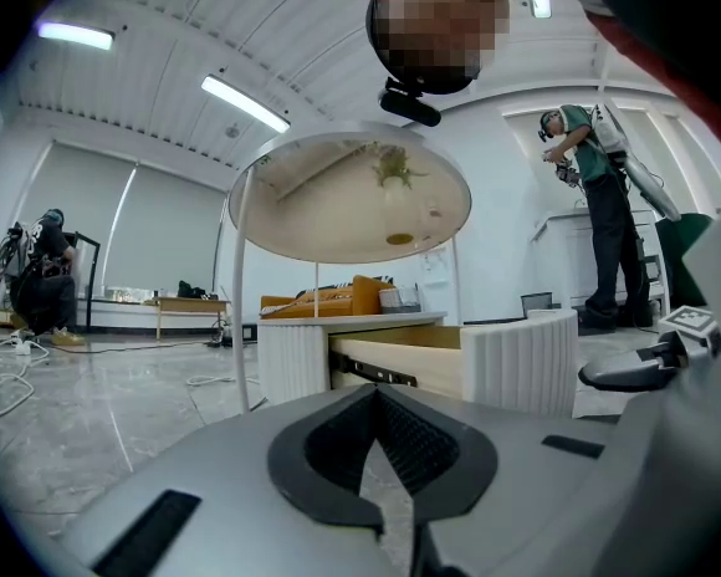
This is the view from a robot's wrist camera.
Is point x=397, y=163 set back farther from the camera than point x=239, y=149?
no

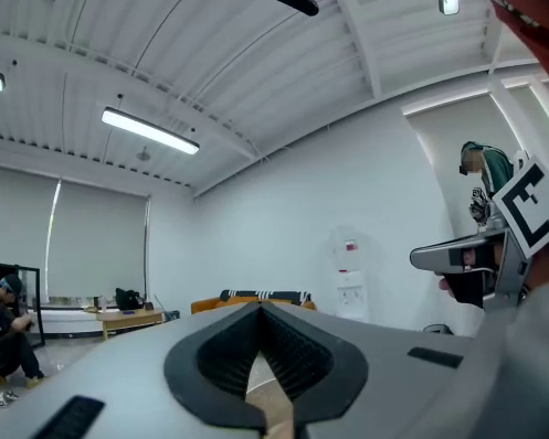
Is point x=305, y=260 set back farther from the camera than point x=161, y=237?
no

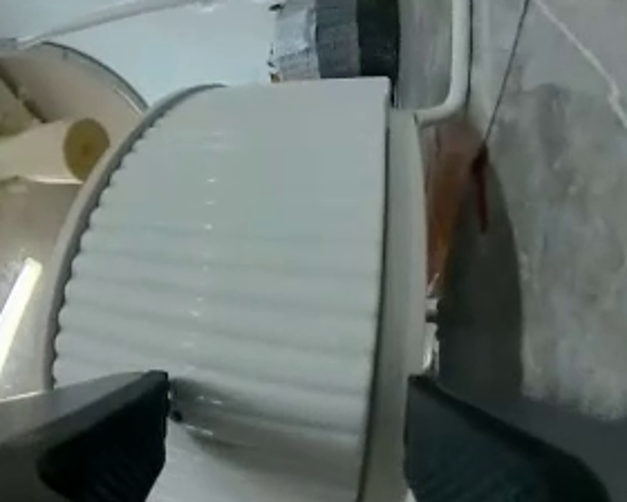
Is point x=401, y=45 set back farther from the camera than point x=193, y=48?
no

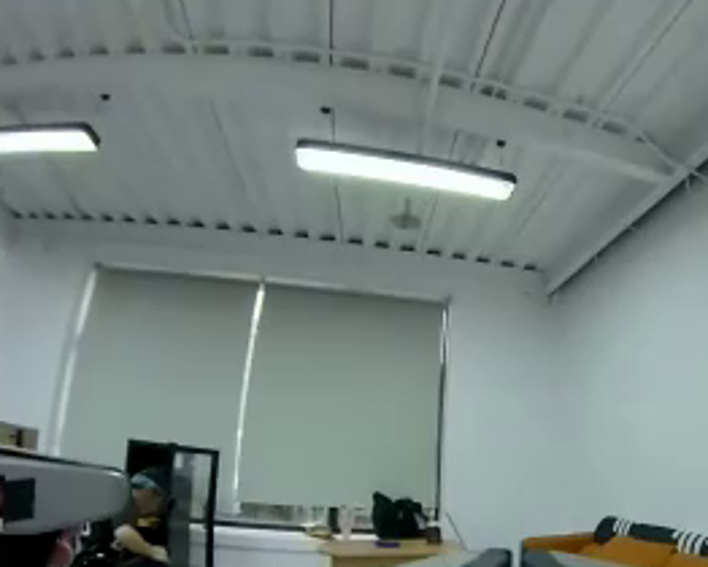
Is point x=547, y=238 set back farther from the camera than point x=560, y=39?
yes

